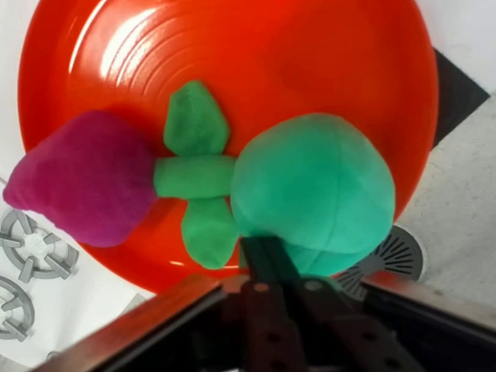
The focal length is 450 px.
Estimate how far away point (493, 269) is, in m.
1.054
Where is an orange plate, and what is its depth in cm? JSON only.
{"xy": [291, 58], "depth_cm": 19.7}
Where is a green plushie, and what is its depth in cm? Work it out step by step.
Location: (312, 191)
Edge pixels: (284, 241), (355, 128)
Size in the image = sqrt((355 - 284)**2 + (241 - 128)**2) = 133 px
True size ~ 4.9 cm
Distance = focal length * true size / size in the image = 450 * 4.9 / 133 = 16.6 cm
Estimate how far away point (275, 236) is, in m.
0.163
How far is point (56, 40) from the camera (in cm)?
21.0
